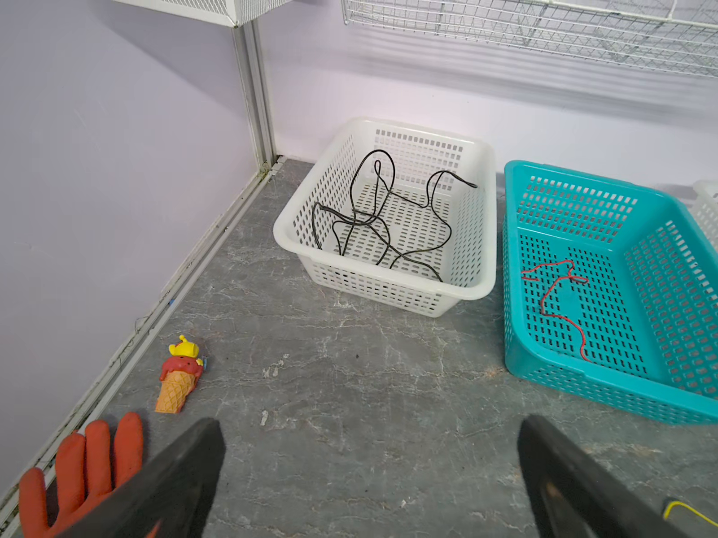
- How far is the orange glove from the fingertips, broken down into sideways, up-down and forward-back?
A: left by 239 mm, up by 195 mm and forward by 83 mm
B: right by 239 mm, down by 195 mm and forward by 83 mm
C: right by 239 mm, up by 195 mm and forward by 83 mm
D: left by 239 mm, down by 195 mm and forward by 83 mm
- D
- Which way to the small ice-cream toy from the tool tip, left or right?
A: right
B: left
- B
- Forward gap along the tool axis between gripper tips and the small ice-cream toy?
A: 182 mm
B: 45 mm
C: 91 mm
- A
